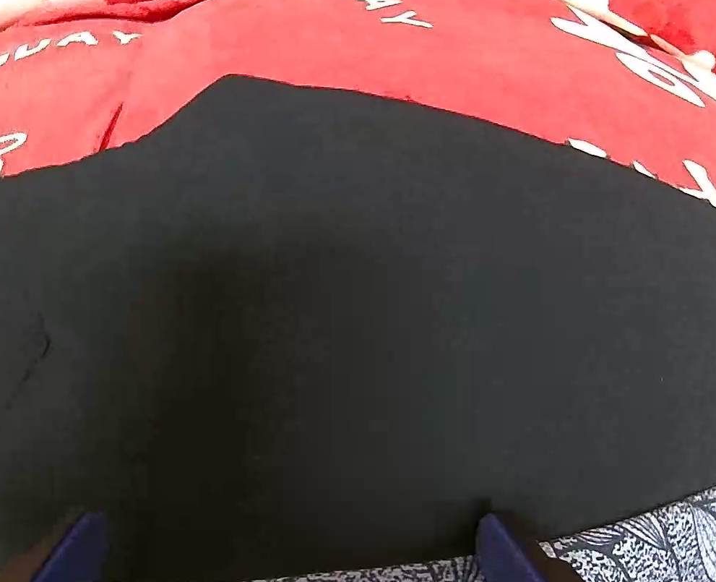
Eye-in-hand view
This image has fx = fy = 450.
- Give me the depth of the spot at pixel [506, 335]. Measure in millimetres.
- 127 millimetres from the camera.
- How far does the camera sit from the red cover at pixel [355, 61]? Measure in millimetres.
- About 224 millimetres.
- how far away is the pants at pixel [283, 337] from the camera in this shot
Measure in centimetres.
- Close to 12 centimetres.
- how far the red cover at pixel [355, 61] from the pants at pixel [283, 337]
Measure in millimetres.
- approx 176 millimetres
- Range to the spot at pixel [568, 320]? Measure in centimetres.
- Maybe 13 centimetres.
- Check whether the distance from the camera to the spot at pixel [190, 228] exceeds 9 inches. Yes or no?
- no
